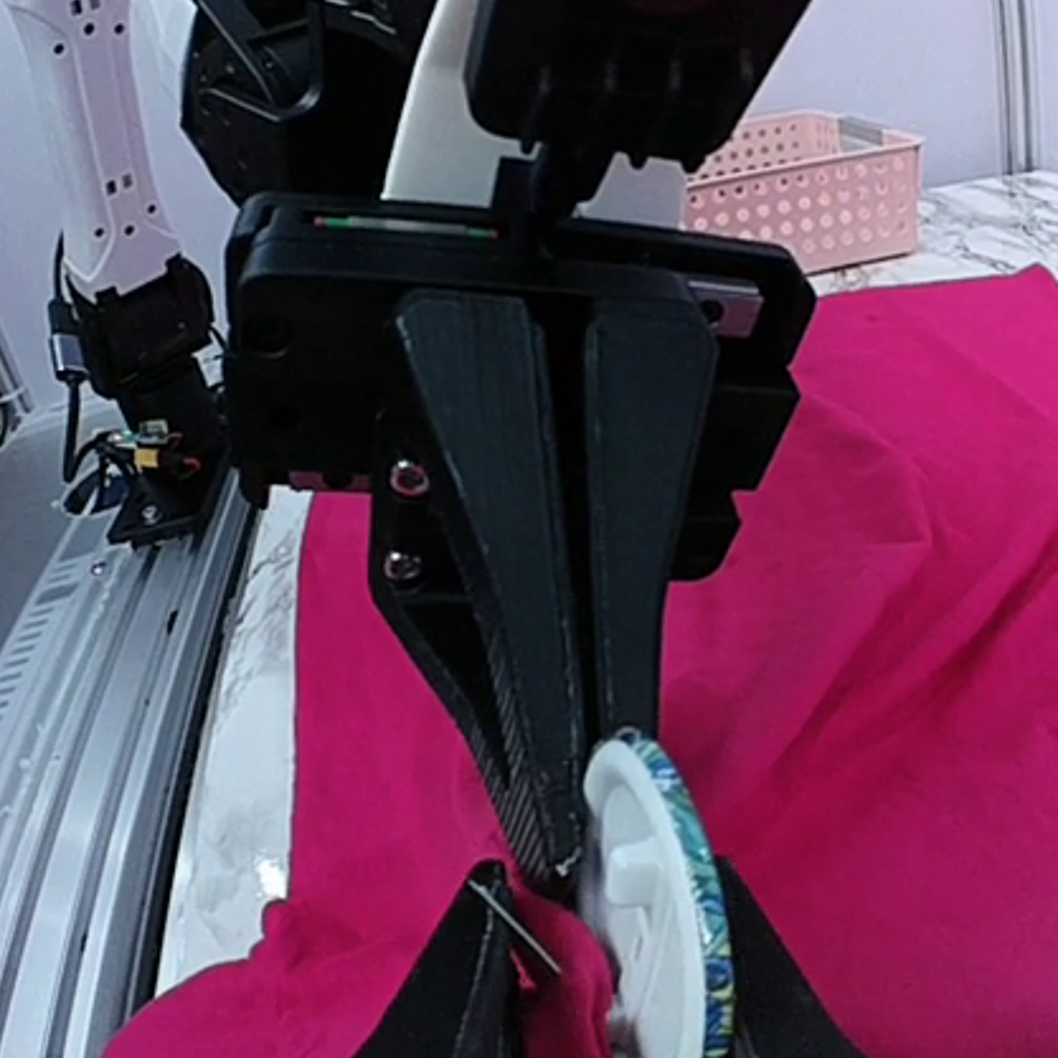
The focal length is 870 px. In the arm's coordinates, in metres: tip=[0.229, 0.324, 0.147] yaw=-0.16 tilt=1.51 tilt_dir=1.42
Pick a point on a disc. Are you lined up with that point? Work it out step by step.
Disc: at (650, 884)
Spot straight below the gripper: (600, 894)
Error right in the picture ≈ 0.008 m
Error up in the picture ≈ -0.011 m
Picture right, in the arm's axes = (cos(yaw), sin(yaw)) = (cos(-0.16), sin(-0.16)) = (0.987, -0.159)
Picture up, in the arm's axes = (-sin(yaw), cos(yaw)) = (0.159, 0.987)
Move = error right × picture right + error up × picture up = 0.008 × (0.987, -0.159) + (-0.011) × (0.159, 0.987) = (0.006, -0.012) m
Goal = tip + move = (0.229, 0.324) + (0.006, -0.012) = (0.235, 0.312) m
Distance to move = √(0.006² + (-0.012)²) = 0.013 m
Lined up (within 0.02 m)? 0.013 < 0.02, so yes
